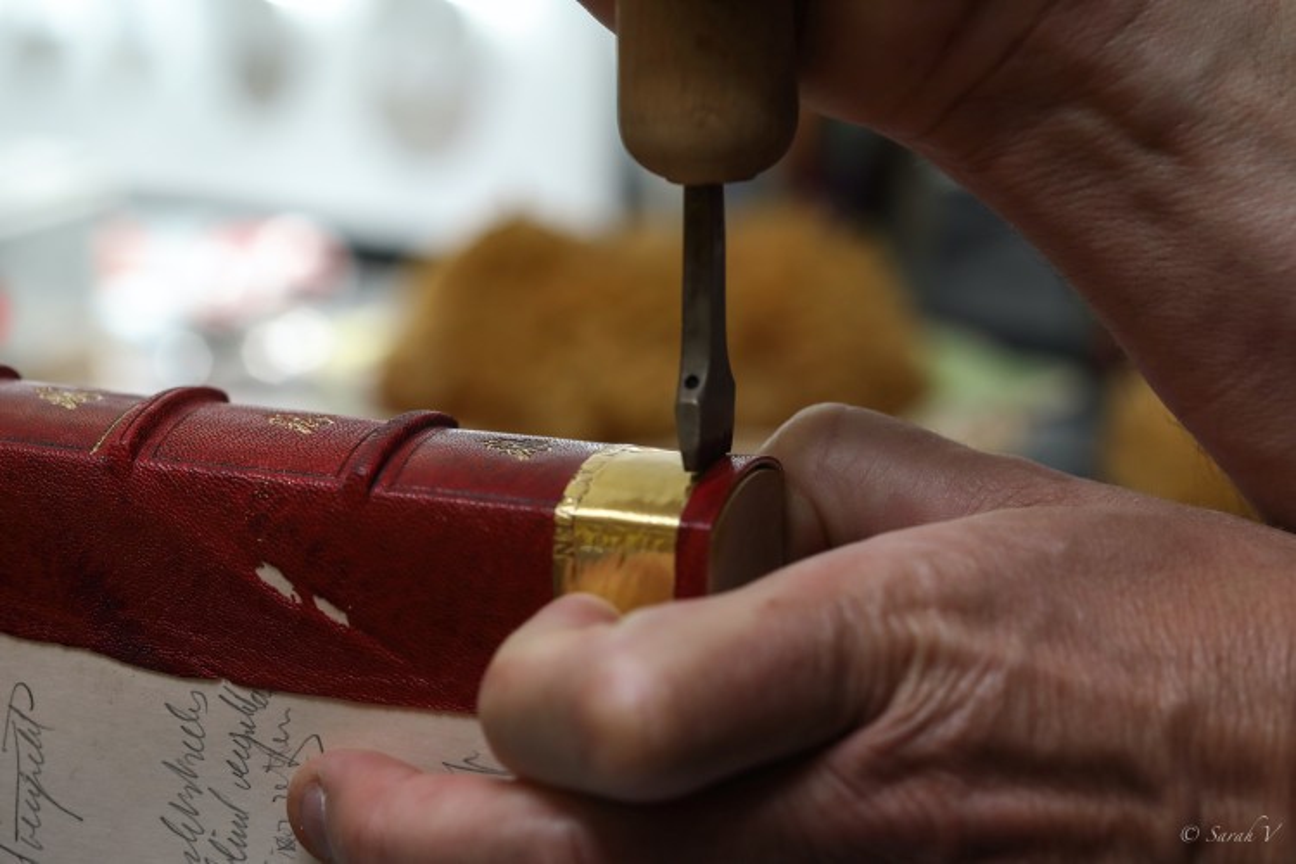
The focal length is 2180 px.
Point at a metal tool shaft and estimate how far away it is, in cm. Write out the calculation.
Pixel: (704, 336)
Opposite edges: (704, 187), (704, 470)
Span in the image = 470 − 187 = 283 px
Physical span ≈ 4.3 cm
Distance from the camera = focal length × physical span ÷ span in the image = 2180 × 4.3 ÷ 283 = 33.1 cm
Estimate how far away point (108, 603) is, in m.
0.35
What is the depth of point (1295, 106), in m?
0.36
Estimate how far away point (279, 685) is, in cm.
34.8
